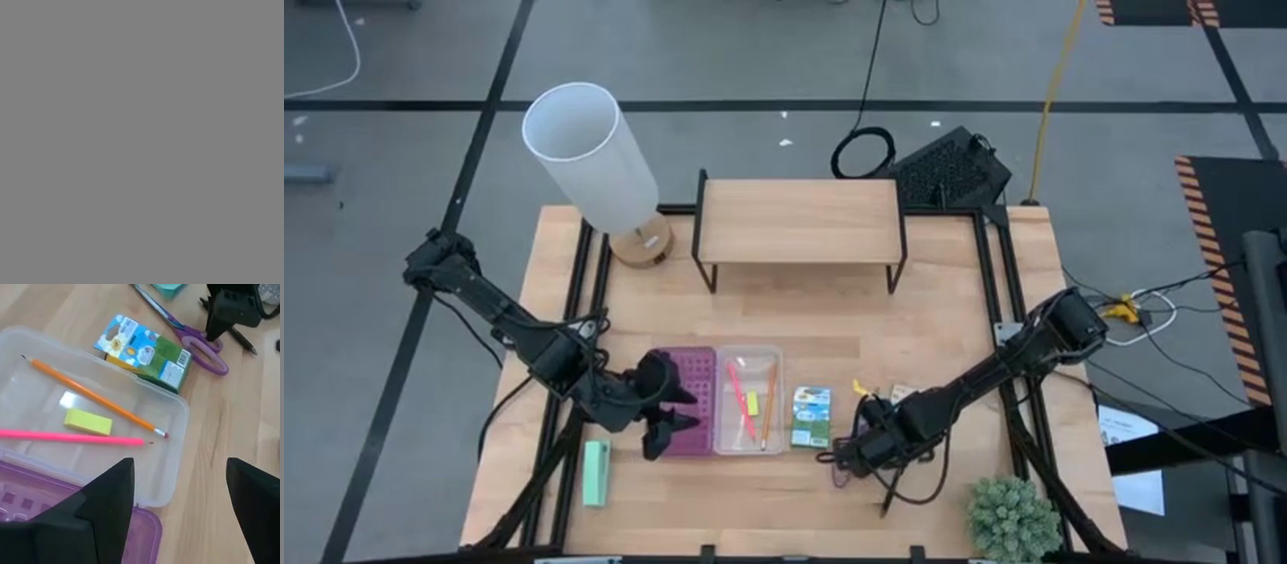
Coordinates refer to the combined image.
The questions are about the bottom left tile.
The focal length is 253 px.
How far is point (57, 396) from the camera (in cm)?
28.1
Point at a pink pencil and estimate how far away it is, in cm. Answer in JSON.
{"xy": [60, 436], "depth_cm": 25.8}
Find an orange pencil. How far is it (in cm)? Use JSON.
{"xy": [104, 402], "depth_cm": 29.3}
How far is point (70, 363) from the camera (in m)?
0.283
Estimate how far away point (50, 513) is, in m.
0.062
